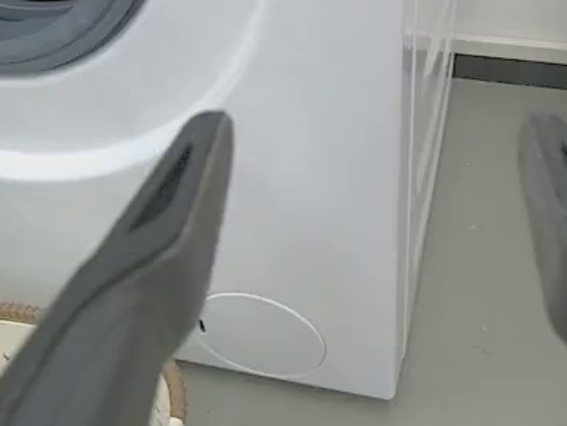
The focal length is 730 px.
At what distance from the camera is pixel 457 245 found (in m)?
0.775

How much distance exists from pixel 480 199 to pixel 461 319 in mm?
167

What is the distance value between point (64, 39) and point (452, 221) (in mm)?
483

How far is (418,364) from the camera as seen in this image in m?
0.682

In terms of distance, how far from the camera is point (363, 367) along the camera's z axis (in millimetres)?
605

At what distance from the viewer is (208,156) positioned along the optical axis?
0.101 metres

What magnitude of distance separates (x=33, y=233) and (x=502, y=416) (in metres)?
0.417

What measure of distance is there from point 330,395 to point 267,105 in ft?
1.079

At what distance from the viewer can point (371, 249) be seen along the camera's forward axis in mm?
499

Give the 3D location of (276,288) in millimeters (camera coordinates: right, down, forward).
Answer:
(-5, 54, 559)

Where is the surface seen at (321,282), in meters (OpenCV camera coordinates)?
(0.028, 0.049, 0.538)

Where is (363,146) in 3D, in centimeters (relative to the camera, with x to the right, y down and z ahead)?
(4.8, -4.0, 43.6)

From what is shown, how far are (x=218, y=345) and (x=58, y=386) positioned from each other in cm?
57.3

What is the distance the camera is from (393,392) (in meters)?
0.623

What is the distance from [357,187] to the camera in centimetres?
46.1

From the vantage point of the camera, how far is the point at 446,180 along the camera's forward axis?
2.780ft

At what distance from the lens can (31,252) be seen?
2.034ft
